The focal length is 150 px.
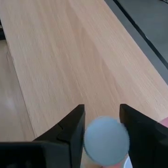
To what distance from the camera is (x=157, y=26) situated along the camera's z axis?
2065 mm

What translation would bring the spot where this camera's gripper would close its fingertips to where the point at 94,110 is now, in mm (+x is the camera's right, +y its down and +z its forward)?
(-2, 12, 68)

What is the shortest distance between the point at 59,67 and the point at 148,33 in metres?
2.05

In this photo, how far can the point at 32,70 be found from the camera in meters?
0.19

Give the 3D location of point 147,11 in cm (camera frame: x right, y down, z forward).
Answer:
(95.1, -109.6, 221.9)

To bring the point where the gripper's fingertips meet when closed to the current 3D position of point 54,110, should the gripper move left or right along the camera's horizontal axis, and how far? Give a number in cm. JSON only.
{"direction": "left", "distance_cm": 4.7}

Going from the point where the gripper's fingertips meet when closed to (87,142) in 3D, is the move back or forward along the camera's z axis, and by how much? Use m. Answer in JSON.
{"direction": "back", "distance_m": 0.028}

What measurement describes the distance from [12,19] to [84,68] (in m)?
0.13

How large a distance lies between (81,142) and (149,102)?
142mm

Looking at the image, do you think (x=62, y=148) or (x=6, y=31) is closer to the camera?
(x=62, y=148)

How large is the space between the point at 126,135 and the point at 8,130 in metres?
0.26

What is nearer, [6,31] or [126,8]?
[6,31]

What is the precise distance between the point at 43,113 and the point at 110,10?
232 millimetres

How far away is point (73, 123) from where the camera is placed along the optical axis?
7.4 cm

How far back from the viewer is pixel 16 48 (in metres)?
0.20

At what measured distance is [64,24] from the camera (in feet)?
0.79

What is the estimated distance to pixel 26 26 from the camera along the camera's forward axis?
0.22m

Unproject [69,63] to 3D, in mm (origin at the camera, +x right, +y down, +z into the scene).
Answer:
(-19, -27, 204)

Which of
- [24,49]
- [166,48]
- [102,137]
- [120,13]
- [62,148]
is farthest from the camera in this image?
[120,13]

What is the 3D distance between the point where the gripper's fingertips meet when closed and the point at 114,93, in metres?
0.09

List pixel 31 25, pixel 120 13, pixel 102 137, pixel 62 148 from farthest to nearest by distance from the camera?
pixel 120 13 → pixel 31 25 → pixel 102 137 → pixel 62 148

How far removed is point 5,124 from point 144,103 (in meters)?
0.25

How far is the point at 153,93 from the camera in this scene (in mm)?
205

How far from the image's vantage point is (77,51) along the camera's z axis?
21.8cm

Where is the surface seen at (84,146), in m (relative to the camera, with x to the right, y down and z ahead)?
(0.000, 0.033, 0.081)

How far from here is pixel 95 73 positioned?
204 millimetres

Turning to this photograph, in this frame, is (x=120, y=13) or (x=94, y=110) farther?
(x=120, y=13)
